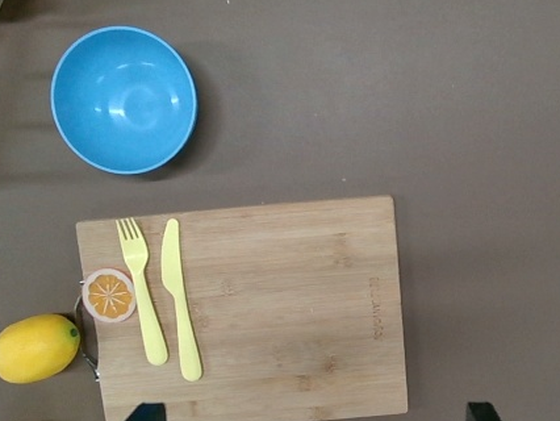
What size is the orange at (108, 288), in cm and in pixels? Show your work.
Actual size ≈ 5.6 cm
Endpoints: (108, 269), (108, 321)
Apparent size = 321 − 269 = 52 px
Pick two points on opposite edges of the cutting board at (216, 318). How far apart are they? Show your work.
Actual size ≈ 32.5 cm
Endpoints: (95, 328), (400, 304)
Apparent size = √((400 − 95)² + (328 − 304)²) = 306 px
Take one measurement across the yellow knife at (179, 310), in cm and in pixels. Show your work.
Actual size ≈ 17.0 cm
Endpoints: (165, 223), (191, 380)
Apparent size = √((191 − 165)² + (380 − 223)²) = 159 px
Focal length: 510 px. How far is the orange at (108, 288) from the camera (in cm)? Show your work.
Distance from the camera = focal length × actual size ÷ apparent size = 510 × 5.6 ÷ 52 = 54.9 cm
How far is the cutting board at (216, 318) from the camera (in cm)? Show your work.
Distance from the camera = focal length × actual size ÷ apparent size = 510 × 32.5 ÷ 306 = 54.2 cm
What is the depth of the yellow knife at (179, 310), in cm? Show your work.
Distance from the camera = focal length × actual size ÷ apparent size = 510 × 17.0 ÷ 159 = 54.5 cm
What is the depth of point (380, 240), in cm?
52.8
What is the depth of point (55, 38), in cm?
51.4
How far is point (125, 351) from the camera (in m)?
0.541
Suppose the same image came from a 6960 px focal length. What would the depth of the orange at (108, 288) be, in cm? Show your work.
Distance from the camera = focal length × actual size ÷ apparent size = 6960 × 5.6 ÷ 52 = 749.5 cm
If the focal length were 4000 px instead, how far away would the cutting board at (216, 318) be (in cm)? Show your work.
Distance from the camera = focal length × actual size ÷ apparent size = 4000 × 32.5 ÷ 306 = 424.8 cm
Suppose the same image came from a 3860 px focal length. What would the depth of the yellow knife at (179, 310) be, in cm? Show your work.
Distance from the camera = focal length × actual size ÷ apparent size = 3860 × 17.0 ÷ 159 = 412.7 cm
